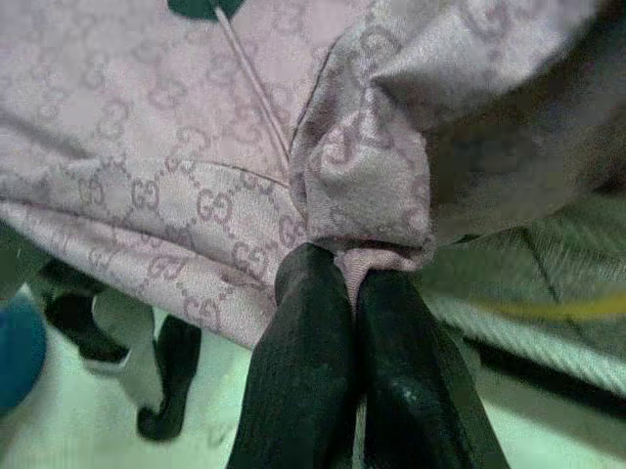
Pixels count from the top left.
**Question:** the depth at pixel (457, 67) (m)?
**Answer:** 0.063

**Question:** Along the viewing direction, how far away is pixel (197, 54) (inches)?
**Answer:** 5.5

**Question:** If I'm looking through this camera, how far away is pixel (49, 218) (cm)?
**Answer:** 13.5

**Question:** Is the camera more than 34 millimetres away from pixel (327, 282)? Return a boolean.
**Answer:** True

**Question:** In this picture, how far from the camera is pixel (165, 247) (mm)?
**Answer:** 121

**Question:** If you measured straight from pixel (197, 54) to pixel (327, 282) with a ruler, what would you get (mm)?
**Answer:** 110

